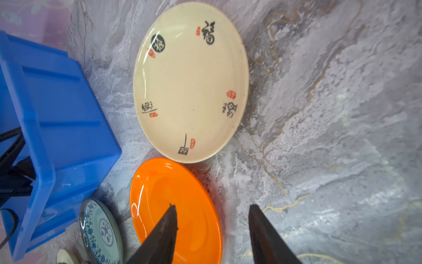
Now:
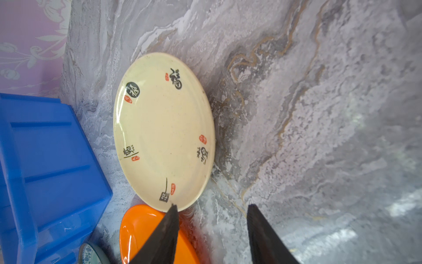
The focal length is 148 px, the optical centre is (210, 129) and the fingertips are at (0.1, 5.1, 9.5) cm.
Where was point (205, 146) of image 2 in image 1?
[233, 101]
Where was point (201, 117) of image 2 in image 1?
[234, 72]
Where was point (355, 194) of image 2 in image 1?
[373, 144]
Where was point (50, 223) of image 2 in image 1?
[64, 168]
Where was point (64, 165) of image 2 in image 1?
[75, 117]
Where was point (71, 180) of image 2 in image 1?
[83, 133]
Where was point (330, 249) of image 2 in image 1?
[342, 193]
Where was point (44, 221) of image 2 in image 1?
[58, 165]
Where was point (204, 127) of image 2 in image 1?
[235, 82]
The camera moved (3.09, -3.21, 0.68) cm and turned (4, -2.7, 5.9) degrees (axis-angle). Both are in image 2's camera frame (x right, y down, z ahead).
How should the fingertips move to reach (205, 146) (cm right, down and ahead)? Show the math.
Same point in image 1: (233, 101)
Lens distortion: small
With the camera's turn undone = (233, 101) rotated by (-4, 2.7, -5.9) degrees = (237, 109)
Disparity in y = 109 − 146 = -37 px
Pixels from centre = 109 − 129 = -20 px
Depth = (focal length × move down − pixels from centre × move ahead) / disparity = (148 × (-3.21) − (-20) × 0.68) / (-37) = (-475.08 − (-13.6)) / (-37) = -461.48 / (-37) = 12.5 cm
Right of the camera ≈ -0.5 cm
Down from the camera ≈ 1.3 cm
From the fingertips = (right, down, depth) − fingertips = (-0.5, 1.3, 12.5) − (0.1, 5.1, 9.5) = (-0.6, -3.8, 3.0) cm
Between the fingers? no
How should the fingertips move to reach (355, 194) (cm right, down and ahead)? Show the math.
Same point in image 1: (373, 144)
Lens distortion: small
With the camera's turn undone = (373, 144) rotated by (-4, 2.7, -5.9) degrees = (392, 137)
Disparity in y = 137 − 194 = -57 px
Pixels from centre = 137 − 129 = 8 px
Depth = (focal length × move down − pixels from centre × move ahead) / disparity = (148 × (-3.21) − 8 × 0.68) / (-57) = (-475.08 − 5.44) / (-57) = -480.52 / (-57) = 8.4 cm
Right of the camera ≈ 8.3 cm
Down from the camera ≈ 3.5 cm
From the fingertips = (right, down, depth) − fingertips = (8.3, 3.5, 8.4) − (0.1, 5.1, 9.5) = (8.2, -1.6, -1.1) cm
Between the fingers? no
